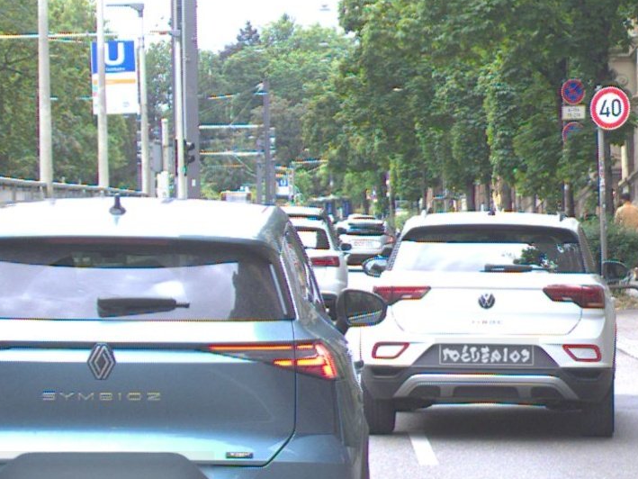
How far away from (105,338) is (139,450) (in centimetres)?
36

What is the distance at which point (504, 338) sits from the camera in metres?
20.3

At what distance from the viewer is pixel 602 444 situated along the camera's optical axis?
20.6 m

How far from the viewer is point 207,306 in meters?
9.77

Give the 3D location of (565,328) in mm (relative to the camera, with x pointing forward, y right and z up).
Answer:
(20285, 1623, -582)

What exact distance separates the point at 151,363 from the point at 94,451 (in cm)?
32

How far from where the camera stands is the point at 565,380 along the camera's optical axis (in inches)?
797

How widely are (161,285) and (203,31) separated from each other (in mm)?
52987

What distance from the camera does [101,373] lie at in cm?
949

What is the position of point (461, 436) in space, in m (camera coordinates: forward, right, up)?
(21.50, 0.99, -1.36)

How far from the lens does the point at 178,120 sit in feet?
167

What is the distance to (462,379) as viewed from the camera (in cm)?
2025

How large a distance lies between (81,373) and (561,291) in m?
11.0

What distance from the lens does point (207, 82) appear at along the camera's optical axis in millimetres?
62626

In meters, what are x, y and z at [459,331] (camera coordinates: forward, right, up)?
(20.34, 0.93, -0.61)

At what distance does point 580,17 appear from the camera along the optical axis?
46.3 m
